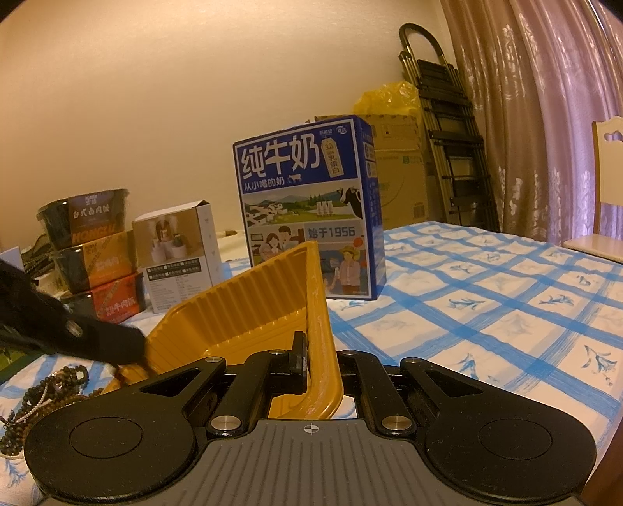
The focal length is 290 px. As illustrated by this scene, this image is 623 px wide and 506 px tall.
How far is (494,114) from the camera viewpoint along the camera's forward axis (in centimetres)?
132.2

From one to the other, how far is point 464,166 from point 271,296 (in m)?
1.632

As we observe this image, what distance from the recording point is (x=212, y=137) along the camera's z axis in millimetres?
1185

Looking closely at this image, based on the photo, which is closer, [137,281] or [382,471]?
[382,471]

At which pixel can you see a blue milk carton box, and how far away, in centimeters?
[308, 218], 45.5 centimeters

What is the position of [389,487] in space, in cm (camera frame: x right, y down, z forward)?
(1.3, 3.7, 3.7)

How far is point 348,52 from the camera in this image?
128.1 centimetres

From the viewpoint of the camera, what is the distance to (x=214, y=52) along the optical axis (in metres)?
1.075

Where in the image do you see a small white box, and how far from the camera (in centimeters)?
[175,249], 48.4 centimeters

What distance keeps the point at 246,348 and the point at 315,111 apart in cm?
133.9

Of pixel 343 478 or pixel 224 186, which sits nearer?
pixel 343 478

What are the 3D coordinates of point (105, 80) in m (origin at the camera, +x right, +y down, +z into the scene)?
(-0.992, -0.913, 0.919)

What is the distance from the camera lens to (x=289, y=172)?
444mm

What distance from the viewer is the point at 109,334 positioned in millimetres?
97

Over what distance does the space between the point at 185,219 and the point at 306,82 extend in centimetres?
117.9

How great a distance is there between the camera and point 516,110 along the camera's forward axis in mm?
1144

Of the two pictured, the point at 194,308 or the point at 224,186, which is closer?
the point at 194,308

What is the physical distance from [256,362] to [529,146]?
178.6 centimetres

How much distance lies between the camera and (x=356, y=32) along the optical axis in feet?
4.146
